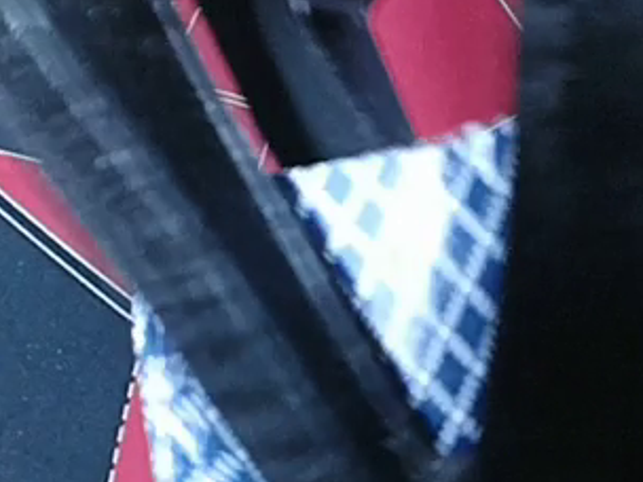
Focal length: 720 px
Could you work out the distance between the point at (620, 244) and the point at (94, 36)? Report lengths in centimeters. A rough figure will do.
I get 4 cm.
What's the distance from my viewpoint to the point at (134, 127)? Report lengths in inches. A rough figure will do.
Approximately 2 in.
